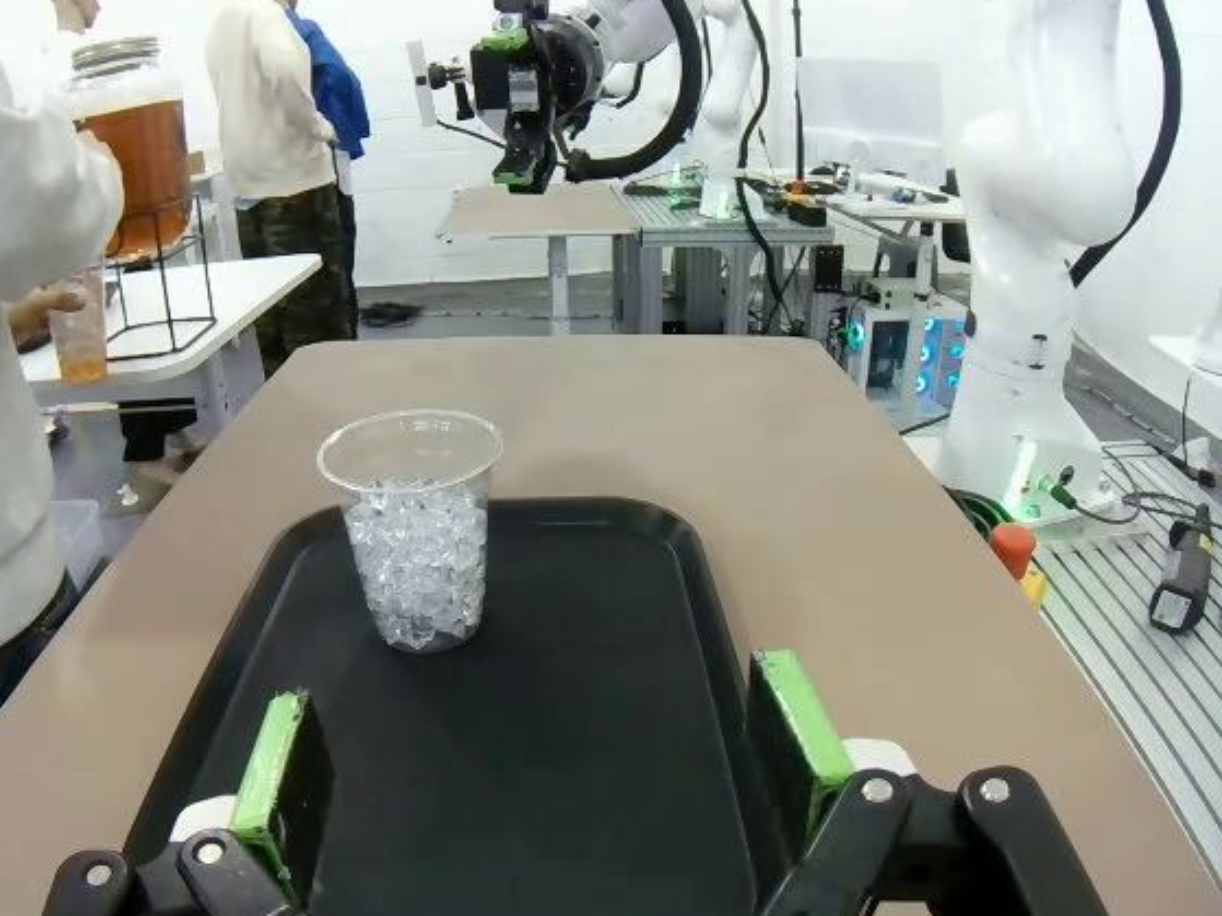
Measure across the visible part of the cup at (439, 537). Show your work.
True span: about 12.5 cm
Opposite edges: (396, 412), (472, 633)
Span in pixels = sqrt((472 - 396)^2 + (633 - 412)^2) = 234 px
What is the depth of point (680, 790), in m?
0.320
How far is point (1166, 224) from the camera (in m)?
2.353
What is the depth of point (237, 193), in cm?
212.9
